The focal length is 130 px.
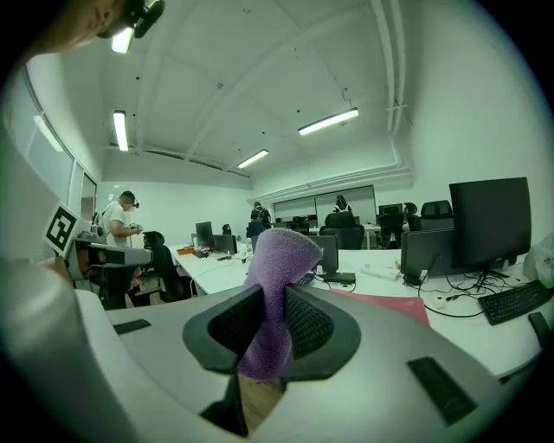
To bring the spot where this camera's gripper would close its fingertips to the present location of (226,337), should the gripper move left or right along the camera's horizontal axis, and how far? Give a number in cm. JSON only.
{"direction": "left", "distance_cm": 2.3}

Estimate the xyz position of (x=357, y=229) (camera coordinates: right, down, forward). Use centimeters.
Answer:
(87.7, 11.8, 125.4)

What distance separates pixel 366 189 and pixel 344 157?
3.511 feet

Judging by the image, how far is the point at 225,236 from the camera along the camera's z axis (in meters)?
1.627

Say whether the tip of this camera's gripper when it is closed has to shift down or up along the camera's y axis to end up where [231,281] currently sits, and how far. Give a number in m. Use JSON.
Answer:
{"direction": "down", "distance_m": 0.380}

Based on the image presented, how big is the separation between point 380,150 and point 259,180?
4.262 meters

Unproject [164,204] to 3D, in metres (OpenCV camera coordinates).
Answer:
(-3.057, -0.389, 2.985)

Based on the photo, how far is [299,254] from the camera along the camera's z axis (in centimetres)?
10.5

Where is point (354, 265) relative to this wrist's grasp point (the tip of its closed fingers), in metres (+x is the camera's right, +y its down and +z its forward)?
(0.591, 0.291, 0.745)

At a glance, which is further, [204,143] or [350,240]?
[204,143]

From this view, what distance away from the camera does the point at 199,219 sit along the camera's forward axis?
12.293 feet

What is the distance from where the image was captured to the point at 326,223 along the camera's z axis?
150.2cm

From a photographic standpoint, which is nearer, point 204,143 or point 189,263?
point 189,263

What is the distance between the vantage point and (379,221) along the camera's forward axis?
2.195 m

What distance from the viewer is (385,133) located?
7.581ft

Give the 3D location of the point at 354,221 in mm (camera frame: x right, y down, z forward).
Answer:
(848, 35, 1279)

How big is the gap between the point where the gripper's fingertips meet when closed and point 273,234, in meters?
0.040

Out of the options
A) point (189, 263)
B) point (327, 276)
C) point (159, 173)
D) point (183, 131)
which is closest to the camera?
point (327, 276)

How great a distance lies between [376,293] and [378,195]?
3.361m

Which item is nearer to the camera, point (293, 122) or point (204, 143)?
point (293, 122)

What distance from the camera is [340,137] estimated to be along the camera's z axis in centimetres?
307.2

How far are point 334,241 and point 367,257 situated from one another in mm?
487

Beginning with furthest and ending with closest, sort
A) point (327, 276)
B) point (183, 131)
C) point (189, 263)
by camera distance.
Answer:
point (183, 131) → point (189, 263) → point (327, 276)

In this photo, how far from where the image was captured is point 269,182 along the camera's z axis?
4.893 metres

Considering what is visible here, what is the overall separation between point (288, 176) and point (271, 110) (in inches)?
88.56

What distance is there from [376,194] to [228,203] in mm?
4691

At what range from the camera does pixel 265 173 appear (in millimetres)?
5013
